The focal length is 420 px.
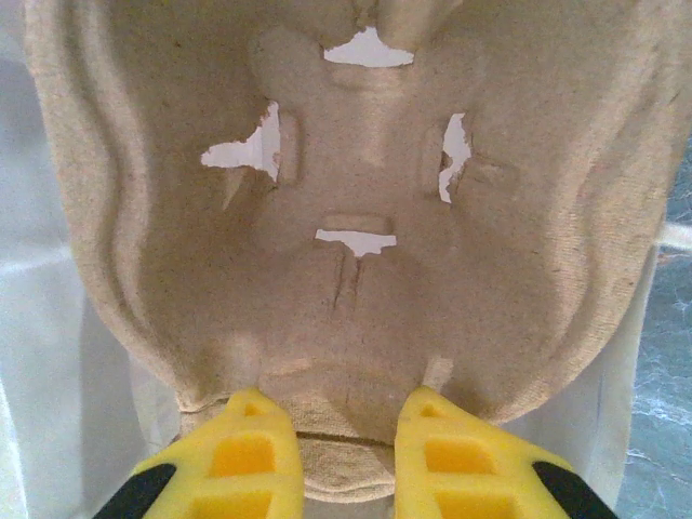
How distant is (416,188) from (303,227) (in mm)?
32

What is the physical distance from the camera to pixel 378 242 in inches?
4.54

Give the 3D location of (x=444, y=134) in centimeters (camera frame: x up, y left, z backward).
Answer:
(3.0, -2.4, -10.6)

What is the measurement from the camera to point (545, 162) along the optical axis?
0.079 m

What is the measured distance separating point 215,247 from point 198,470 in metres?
0.053

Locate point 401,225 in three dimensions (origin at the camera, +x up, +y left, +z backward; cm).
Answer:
(0.8, -1.4, -11.4)

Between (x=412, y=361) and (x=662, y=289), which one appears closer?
(x=412, y=361)

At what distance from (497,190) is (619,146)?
2.6cm

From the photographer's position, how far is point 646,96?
65 mm

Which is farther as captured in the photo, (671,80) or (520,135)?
(520,135)

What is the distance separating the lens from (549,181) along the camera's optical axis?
0.256 ft

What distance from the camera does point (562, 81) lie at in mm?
74

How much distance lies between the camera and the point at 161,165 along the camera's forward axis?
0.266 ft

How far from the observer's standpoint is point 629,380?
0.236 metres

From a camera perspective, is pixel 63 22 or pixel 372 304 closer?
pixel 63 22

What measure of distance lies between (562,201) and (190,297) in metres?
0.079

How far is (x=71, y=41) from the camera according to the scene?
0.218 ft

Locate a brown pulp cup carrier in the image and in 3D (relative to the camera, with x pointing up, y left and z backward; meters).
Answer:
(346, 215), at (0.011, 0.001, -0.115)
